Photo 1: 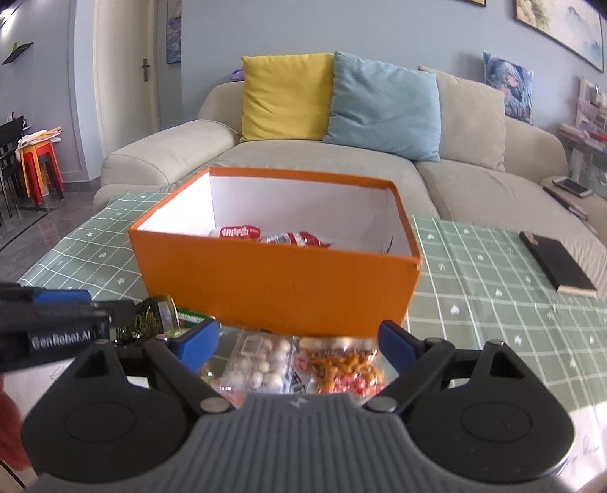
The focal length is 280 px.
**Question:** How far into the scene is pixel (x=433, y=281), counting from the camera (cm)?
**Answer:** Approximately 38.8 centimeters.

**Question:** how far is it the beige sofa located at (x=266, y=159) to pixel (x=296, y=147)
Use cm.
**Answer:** Approximately 18.4 centimeters.

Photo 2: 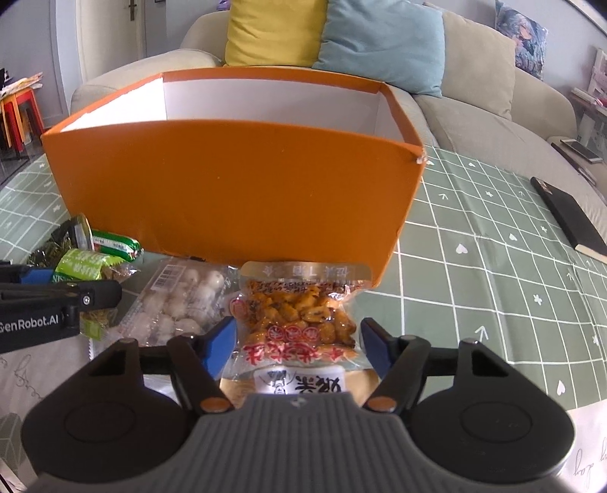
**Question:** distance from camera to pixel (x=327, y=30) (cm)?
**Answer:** Approximately 75.7 centimeters.

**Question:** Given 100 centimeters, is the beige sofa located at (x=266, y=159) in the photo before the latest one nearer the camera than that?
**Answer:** Yes.

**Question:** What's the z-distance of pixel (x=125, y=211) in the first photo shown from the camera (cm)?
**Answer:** Approximately 56.2 centimeters.

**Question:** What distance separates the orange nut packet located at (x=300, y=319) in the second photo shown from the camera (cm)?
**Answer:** Approximately 14.4 centimeters.

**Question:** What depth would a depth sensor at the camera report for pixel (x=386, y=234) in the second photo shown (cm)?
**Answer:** Approximately 17.3 centimeters.

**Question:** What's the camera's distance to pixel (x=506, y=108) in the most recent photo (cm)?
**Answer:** Approximately 77.4 centimeters.

